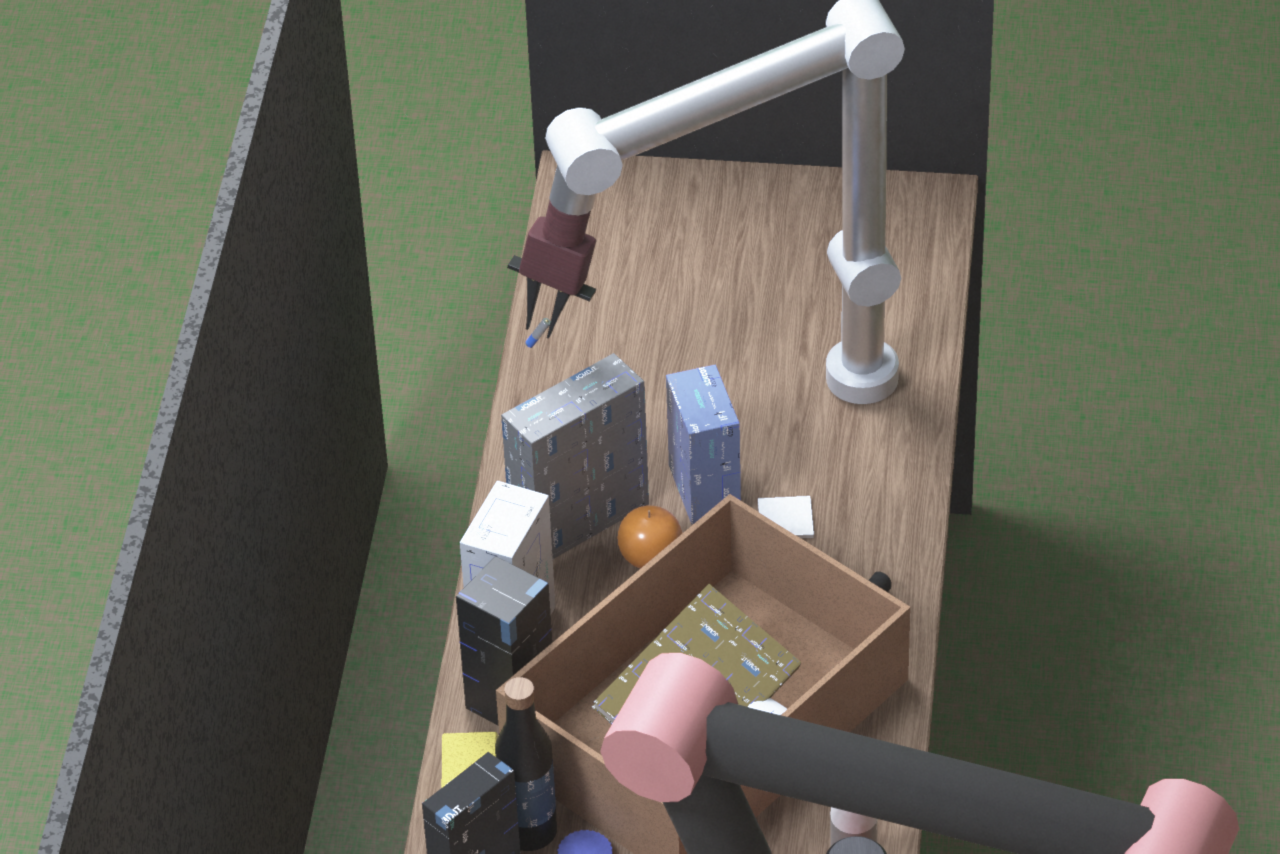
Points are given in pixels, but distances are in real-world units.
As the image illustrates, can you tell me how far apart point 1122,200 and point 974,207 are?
0.953 metres

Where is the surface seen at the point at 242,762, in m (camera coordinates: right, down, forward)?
(-0.458, 0.387, 4.798)

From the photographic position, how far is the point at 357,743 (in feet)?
17.599

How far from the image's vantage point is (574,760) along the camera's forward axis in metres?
4.415

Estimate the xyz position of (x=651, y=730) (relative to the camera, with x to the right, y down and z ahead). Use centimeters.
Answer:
(1.1, 28.8, 394.6)

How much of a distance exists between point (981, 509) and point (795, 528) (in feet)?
2.984

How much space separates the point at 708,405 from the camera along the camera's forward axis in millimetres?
4697

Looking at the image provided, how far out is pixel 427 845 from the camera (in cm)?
433.6

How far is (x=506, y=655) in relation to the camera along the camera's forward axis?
4.470 metres

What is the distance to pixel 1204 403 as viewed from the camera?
575.1 centimetres

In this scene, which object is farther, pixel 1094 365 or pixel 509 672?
pixel 1094 365

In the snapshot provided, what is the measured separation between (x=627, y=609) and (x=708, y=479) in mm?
228

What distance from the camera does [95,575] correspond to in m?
5.582

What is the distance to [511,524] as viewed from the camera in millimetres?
4531

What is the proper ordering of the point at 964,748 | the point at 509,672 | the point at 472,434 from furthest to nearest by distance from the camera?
the point at 472,434, the point at 964,748, the point at 509,672

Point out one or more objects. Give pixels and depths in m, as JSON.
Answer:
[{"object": "box", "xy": [702, 440], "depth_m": 4.680}]

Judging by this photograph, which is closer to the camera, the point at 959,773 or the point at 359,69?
the point at 959,773

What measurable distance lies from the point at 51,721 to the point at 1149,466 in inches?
59.74
